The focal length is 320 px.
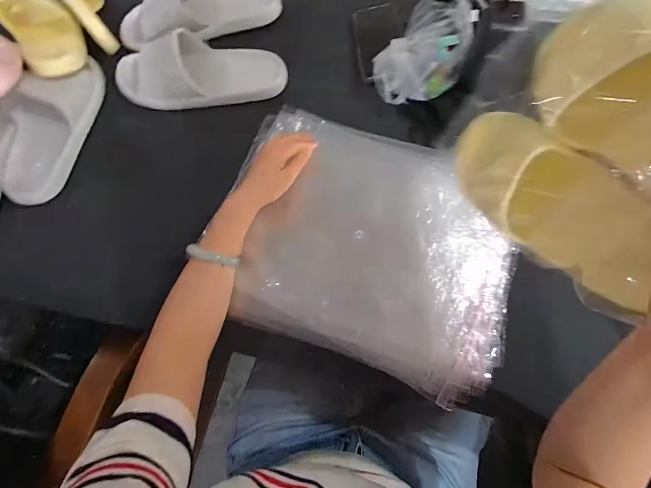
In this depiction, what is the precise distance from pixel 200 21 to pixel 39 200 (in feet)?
1.29

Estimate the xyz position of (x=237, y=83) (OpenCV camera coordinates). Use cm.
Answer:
(-14.9, -27.5, 55.2)

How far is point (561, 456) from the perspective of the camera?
0.33m

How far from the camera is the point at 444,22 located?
20.78 inches

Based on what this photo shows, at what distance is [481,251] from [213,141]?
1.531ft

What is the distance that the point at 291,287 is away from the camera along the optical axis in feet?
1.45

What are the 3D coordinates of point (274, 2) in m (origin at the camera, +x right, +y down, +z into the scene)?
(-0.093, -0.444, 0.596)

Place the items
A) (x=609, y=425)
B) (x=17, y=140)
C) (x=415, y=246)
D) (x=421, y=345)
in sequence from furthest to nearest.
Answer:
(x=17, y=140)
(x=415, y=246)
(x=421, y=345)
(x=609, y=425)

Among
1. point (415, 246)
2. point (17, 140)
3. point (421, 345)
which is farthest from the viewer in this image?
point (17, 140)

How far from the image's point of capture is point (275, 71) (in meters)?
0.56

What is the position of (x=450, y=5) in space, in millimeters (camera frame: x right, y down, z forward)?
(202, -386, 523)

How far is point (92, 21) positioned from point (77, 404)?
670mm

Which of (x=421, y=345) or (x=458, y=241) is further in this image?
(x=458, y=241)

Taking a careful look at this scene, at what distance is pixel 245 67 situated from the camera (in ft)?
1.83

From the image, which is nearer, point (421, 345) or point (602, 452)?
point (602, 452)

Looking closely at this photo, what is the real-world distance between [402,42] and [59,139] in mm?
579

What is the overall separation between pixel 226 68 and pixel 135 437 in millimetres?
542

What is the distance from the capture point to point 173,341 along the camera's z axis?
1.289 feet

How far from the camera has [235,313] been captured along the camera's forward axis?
44.2cm

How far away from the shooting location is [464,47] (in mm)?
517

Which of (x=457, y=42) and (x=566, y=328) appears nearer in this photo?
(x=566, y=328)

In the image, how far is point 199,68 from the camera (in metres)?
0.54

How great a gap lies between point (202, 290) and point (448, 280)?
0.33m
